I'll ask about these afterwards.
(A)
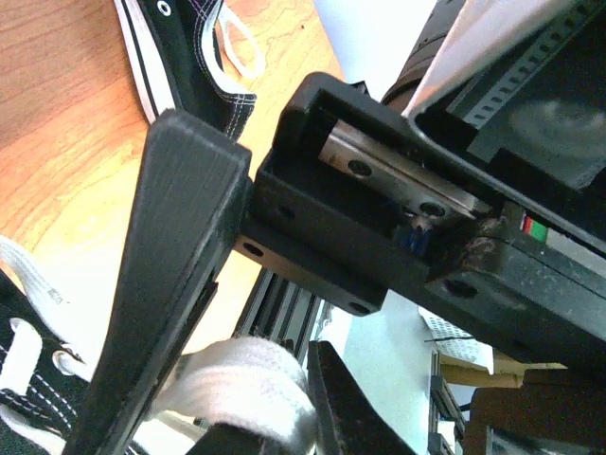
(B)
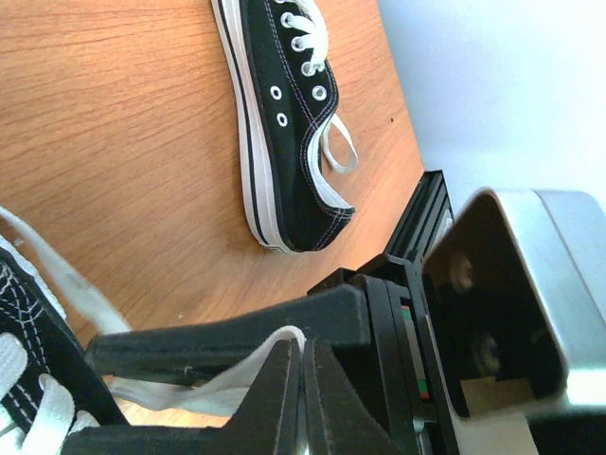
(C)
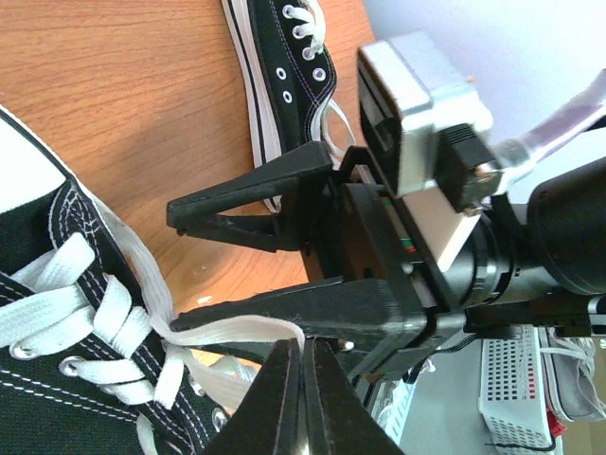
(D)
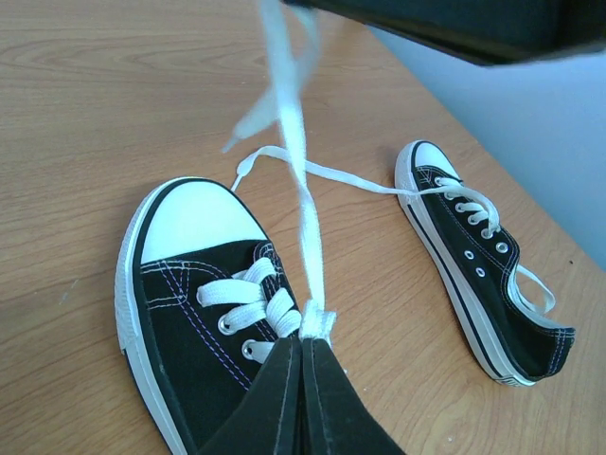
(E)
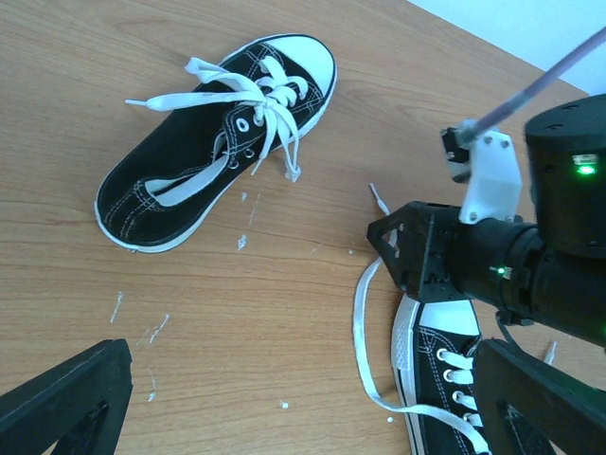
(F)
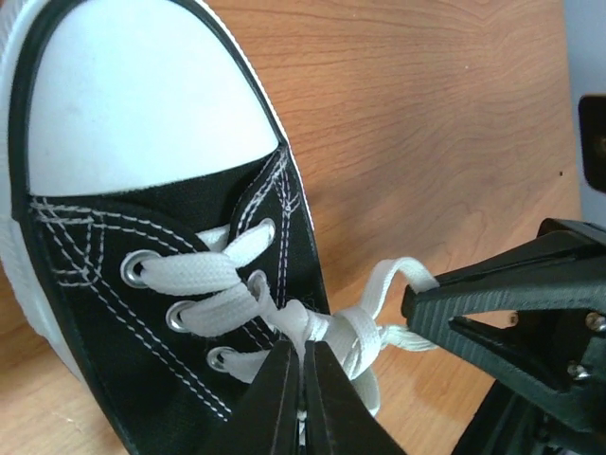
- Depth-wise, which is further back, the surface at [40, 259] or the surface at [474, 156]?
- The surface at [474, 156].
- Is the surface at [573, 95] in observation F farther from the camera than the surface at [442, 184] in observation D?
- Yes.
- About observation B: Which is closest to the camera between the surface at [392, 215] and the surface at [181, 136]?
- The surface at [181, 136].
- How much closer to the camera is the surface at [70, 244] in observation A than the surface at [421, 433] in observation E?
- 93 mm.
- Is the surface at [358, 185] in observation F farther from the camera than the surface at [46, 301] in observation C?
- Yes.
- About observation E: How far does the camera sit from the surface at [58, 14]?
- 276 mm.
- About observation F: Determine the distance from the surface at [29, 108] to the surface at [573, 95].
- 576 mm.
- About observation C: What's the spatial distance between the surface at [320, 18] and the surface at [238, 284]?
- 193 mm.
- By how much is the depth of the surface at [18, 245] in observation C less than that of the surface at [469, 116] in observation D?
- 561 mm.
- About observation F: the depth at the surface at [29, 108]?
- 72 mm.
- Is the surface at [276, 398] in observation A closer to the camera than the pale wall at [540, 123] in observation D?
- Yes.
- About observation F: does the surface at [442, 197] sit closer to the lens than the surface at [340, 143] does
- No.
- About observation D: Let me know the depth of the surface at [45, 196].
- 205 mm.
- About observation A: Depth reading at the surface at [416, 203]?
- 89 mm.
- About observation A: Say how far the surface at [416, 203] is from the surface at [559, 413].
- 67 mm.
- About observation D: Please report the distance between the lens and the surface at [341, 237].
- 305 mm.
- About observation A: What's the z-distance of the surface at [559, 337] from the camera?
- 81 mm.
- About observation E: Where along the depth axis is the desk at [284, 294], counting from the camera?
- 290 mm.
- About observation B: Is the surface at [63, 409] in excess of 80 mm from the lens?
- Yes.
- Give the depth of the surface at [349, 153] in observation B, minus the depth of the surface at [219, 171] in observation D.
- 58 mm.
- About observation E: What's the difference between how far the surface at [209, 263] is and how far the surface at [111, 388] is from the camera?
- 184 mm.
